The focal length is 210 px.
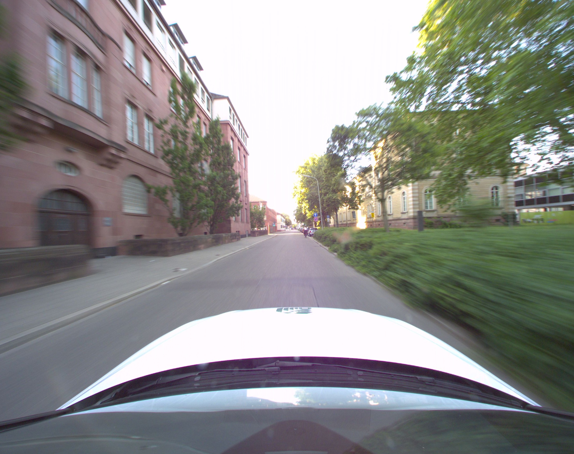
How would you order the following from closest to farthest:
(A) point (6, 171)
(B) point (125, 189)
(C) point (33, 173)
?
(A) point (6, 171) < (C) point (33, 173) < (B) point (125, 189)

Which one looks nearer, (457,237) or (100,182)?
(457,237)

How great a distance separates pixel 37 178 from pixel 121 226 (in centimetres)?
430

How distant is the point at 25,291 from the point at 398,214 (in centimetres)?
4153

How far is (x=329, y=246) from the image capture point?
1604 centimetres

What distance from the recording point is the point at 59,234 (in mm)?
9327

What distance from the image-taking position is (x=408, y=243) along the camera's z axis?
537 cm

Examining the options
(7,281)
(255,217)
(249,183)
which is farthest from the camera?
(255,217)

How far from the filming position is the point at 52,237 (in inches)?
354

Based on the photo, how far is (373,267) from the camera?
629 cm

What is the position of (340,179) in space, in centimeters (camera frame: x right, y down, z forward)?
(351, -327, 1531)

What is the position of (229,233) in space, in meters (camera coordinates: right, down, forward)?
(-6.51, 0.85, 22.93)

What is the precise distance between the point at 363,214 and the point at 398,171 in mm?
49784

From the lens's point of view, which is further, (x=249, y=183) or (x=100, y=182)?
(x=249, y=183)

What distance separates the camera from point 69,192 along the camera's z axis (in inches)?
384

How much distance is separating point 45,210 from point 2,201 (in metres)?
1.55

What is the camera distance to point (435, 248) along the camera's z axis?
4.70 meters

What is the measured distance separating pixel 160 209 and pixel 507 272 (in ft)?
59.5

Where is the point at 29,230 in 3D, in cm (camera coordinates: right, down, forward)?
(-976, 17, 801)

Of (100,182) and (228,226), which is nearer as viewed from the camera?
(100,182)

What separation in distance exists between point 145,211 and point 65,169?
4866 mm

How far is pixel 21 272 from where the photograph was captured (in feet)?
17.7

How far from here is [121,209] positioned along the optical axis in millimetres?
12261
